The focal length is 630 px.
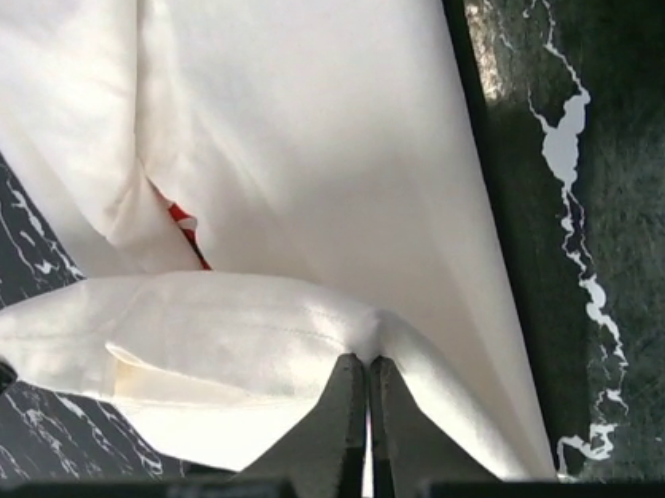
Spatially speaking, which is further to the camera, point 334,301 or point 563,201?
point 563,201

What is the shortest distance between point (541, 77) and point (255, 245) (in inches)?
5.19

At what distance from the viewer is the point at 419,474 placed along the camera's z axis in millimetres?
76

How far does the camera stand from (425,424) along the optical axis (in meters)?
0.097

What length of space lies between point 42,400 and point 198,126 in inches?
14.42

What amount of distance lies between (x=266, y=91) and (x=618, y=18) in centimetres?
11.6

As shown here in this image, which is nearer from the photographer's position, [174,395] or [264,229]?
[174,395]

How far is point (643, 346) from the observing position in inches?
7.93

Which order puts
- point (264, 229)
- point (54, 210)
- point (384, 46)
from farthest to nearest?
point (54, 210) → point (264, 229) → point (384, 46)

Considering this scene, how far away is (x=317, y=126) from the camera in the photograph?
21.9 centimetres

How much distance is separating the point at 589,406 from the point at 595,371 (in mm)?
18

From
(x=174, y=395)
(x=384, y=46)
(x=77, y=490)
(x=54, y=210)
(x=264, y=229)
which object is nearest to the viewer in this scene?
(x=77, y=490)

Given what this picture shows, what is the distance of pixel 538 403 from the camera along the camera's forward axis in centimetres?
23.8

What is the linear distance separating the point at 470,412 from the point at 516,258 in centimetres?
6.4

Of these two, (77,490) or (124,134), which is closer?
(77,490)

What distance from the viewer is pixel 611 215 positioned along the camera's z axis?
185 mm

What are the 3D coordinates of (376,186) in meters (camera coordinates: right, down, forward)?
(0.015, -0.021, 0.218)

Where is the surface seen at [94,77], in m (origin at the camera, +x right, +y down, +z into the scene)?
(-0.088, -0.063, 0.240)

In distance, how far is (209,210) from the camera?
26.1cm

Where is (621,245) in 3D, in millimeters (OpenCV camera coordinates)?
(90, -1, 188)

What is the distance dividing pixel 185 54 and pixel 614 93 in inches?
5.81

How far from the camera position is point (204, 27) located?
0.733ft

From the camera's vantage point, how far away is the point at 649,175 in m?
0.173
